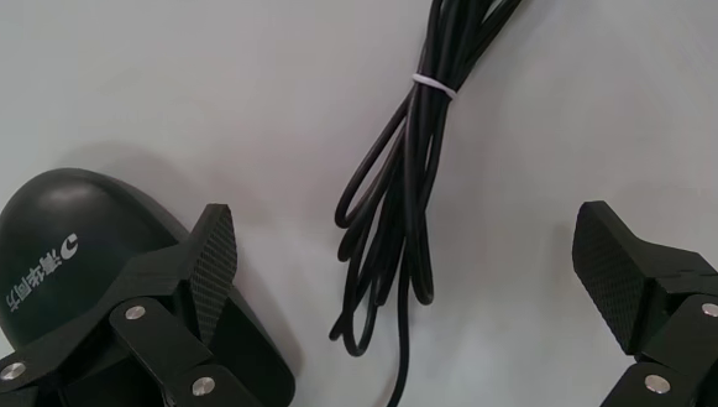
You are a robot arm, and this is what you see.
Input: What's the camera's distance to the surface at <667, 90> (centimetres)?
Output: 16.3
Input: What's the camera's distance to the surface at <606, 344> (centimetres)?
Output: 17.5
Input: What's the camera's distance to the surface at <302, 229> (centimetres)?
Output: 19.1
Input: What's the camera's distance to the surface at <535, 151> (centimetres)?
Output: 17.2
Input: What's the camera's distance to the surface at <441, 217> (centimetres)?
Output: 18.1
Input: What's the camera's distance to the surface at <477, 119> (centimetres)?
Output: 17.5
